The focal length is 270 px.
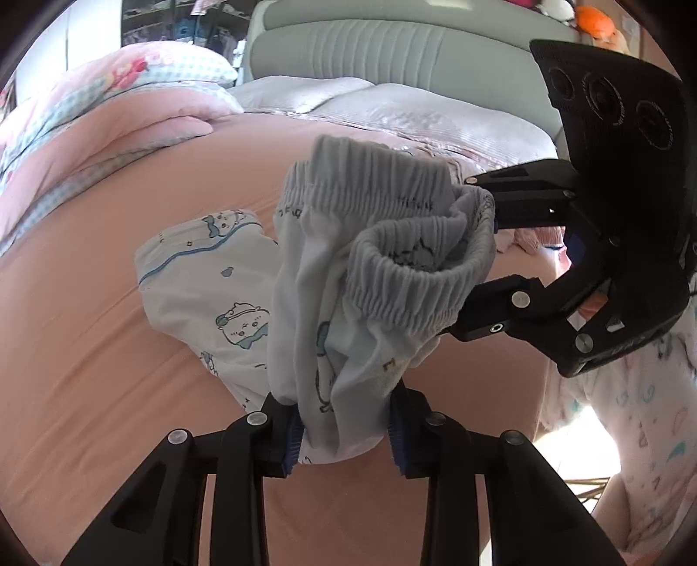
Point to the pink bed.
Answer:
(87, 348)

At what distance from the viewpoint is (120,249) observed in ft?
0.790

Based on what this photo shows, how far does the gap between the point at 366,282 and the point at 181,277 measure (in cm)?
16.5

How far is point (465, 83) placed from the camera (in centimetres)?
58.9

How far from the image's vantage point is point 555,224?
0.104 m

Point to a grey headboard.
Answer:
(392,48)

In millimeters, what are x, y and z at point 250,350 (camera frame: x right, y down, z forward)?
(-57, 32, 153)

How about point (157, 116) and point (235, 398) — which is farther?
point (157, 116)

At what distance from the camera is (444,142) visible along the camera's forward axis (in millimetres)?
474

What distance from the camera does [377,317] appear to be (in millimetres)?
66

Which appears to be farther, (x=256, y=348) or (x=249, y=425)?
(x=256, y=348)

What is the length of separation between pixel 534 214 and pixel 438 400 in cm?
12.6

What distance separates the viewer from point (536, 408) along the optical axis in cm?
15.1

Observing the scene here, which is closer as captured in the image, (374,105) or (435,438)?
(435,438)

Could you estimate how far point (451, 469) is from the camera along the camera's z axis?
2.12 inches

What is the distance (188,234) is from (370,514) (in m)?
0.236

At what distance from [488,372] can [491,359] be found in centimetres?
1.2

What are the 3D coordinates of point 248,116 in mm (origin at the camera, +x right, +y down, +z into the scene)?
(-296, -554, 643)

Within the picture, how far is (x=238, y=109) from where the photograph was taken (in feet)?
1.804
